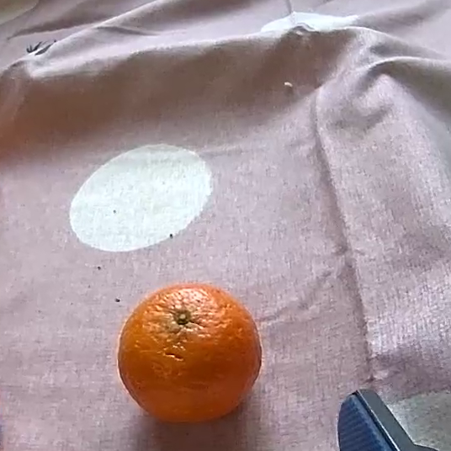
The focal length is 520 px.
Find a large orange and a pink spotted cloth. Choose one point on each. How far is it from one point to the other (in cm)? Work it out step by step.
Large orange: pixel (187, 342), depth: about 14.1 cm
Pink spotted cloth: pixel (210, 23), depth: about 34.7 cm
Gap in the image plane: about 19.4 cm
Depth gap = 34.7 - 14.1 = 20.6 cm
Total distance = sqrt(gap in the image plane^2 + depth gap^2) = sqrt(19.4^2 + 20.6^2) = 28.3 cm
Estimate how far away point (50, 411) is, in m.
0.17
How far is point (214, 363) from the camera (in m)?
0.14
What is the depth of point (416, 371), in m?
0.13
